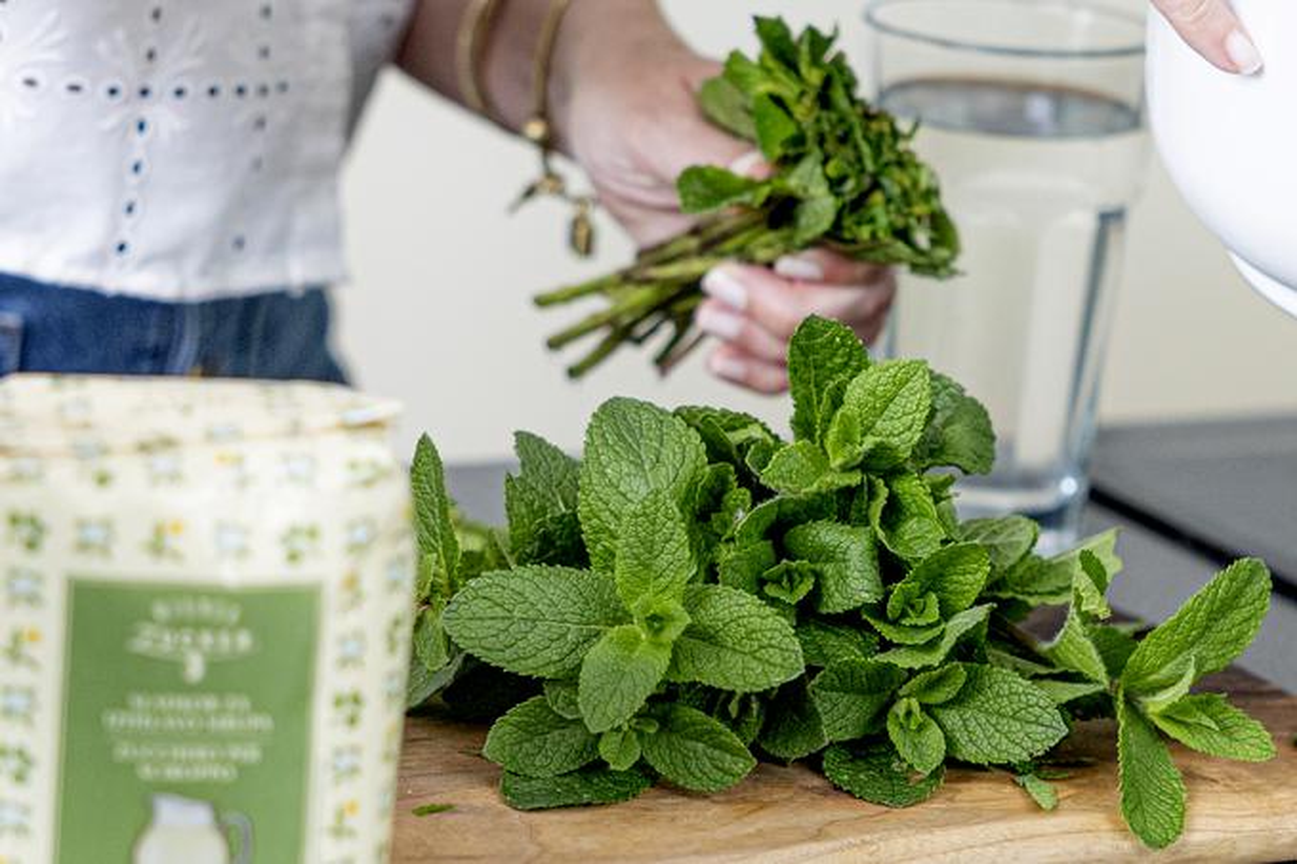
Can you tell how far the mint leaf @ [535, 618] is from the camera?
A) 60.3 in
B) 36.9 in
B) 36.9 in
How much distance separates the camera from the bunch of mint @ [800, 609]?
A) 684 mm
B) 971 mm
B) 971 mm
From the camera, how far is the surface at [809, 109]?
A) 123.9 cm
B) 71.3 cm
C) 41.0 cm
A) 123.9 cm
